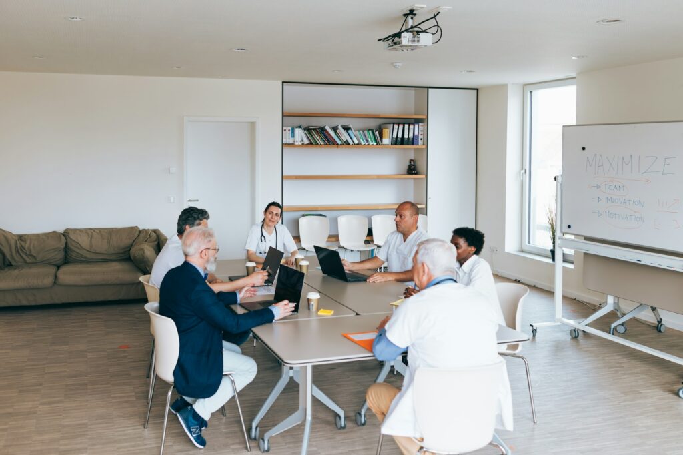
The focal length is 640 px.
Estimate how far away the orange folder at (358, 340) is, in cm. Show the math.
Edge pixels: (342, 334), (373, 342)
True size ≈ 16.7 cm
Size in the image = √((373 - 342)² + (342 - 334)²) = 32 px
Distance from the camera = focal length × true size / size in the image = 640 × 16.7 / 32 = 334.0 cm
